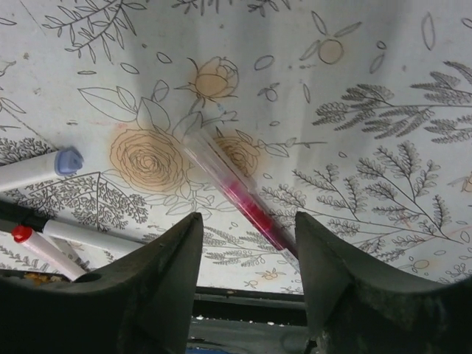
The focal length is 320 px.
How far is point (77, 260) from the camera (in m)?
0.216
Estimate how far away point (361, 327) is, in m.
0.060
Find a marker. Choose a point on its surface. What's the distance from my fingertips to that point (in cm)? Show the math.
Where the fingertips would meet: at (248, 220), depth ≈ 14.9 cm
Marker: at (59, 164), depth ≈ 15.1 cm
Ahead = object depth - fingertip depth = 15.1 - 14.9 = 0.2 cm
Right of the fingertips ≈ -9.0 cm
Down from the fingertips ≈ -2.6 cm
Straight-line distance = √(ahead² + right² + down²) = √(0.2² + (-9.0)² + (-2.6)²) = 9.4 cm
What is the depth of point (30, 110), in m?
0.144
